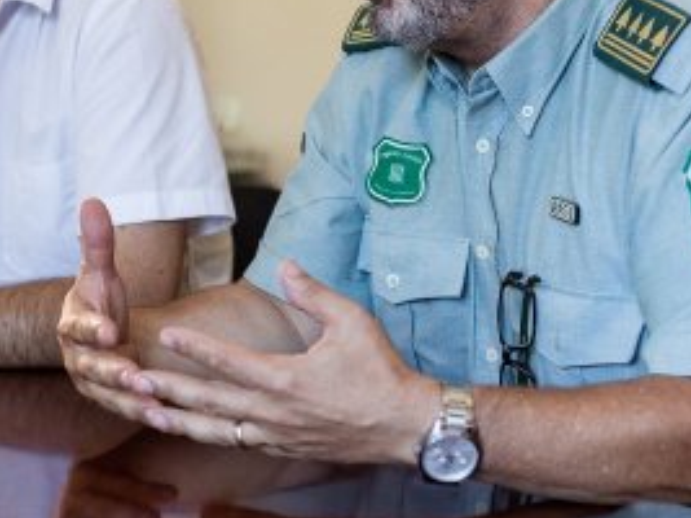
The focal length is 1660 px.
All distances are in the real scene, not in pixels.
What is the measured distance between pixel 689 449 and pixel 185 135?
36.9 inches

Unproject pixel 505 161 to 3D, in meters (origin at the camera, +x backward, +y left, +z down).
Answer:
(-1.54, -0.15, -0.09)

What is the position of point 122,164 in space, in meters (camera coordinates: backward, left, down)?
(-1.97, 0.26, -0.11)

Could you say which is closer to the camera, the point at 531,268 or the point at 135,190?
the point at 531,268

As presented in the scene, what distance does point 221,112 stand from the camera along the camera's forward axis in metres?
4.20

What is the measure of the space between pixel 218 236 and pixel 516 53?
797mm

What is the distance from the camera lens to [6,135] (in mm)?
2155

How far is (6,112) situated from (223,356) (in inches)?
40.2

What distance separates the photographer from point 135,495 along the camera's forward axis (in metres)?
1.18

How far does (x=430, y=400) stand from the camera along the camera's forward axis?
1.20 meters

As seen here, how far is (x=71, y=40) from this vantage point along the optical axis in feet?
6.88

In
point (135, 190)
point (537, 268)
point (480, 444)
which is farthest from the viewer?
point (135, 190)

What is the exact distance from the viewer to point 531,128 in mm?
1518

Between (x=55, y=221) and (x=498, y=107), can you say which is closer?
(x=498, y=107)

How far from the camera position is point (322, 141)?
1714 millimetres

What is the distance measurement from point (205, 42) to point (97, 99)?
2231mm

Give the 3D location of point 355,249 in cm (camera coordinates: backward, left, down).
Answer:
(-170, -1, -1)

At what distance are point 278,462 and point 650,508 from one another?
0.33m

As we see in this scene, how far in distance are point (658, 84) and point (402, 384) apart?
0.38 metres

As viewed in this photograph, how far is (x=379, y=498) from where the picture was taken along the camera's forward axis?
1.19m

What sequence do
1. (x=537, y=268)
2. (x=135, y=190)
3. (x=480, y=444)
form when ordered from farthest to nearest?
1. (x=135, y=190)
2. (x=537, y=268)
3. (x=480, y=444)

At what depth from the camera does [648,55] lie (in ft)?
4.62

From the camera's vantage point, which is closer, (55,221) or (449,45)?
(449,45)
